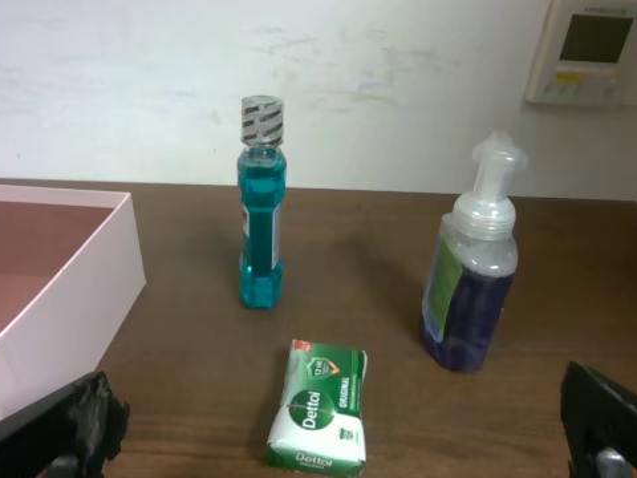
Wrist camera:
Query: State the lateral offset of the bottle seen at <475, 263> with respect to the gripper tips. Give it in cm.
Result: 10.5 cm to the right.
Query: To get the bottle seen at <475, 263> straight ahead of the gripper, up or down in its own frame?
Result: Down.
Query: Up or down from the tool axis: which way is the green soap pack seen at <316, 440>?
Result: Down.
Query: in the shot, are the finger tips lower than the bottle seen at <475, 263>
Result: Yes.
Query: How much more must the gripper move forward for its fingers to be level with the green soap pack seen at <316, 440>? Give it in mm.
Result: 101 mm.
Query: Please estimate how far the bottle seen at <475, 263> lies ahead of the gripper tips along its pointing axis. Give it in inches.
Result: 7.5 in.
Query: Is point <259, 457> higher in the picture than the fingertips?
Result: No.
